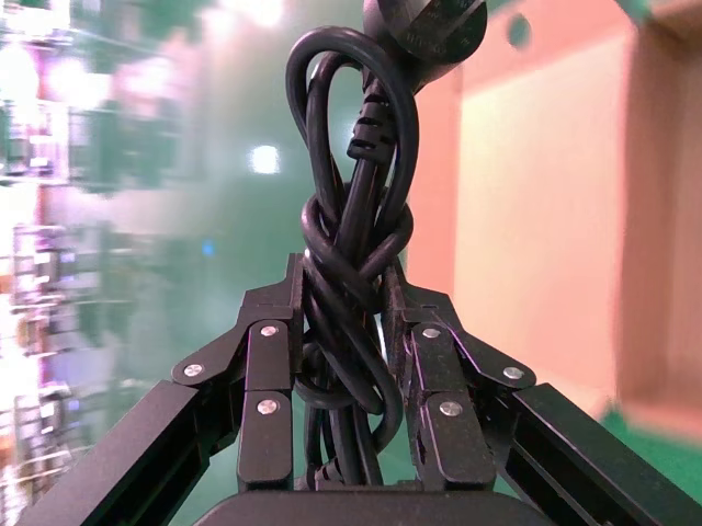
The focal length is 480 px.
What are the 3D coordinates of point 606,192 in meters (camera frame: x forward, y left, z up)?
(0.320, -0.164, 0.046)

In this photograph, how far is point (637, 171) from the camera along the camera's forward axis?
1.006ft

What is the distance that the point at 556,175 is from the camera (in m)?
0.344

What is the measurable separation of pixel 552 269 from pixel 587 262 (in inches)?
0.99

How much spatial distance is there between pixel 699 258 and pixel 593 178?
0.077 m

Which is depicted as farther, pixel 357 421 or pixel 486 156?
pixel 486 156

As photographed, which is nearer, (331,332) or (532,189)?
(331,332)

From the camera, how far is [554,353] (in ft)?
1.155

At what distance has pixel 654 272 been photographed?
315 millimetres

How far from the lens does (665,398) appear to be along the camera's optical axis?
12.36 inches

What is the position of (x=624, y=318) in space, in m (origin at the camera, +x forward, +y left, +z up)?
(0.319, -0.176, -0.036)

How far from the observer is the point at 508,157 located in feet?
1.234

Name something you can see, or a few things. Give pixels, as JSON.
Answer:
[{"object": "power cord", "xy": [351, 252]}]

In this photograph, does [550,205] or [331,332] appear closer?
[331,332]

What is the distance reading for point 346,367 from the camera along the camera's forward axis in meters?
0.146

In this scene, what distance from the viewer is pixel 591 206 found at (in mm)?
327

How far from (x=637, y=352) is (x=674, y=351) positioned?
1.9 cm

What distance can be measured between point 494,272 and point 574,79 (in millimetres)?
149
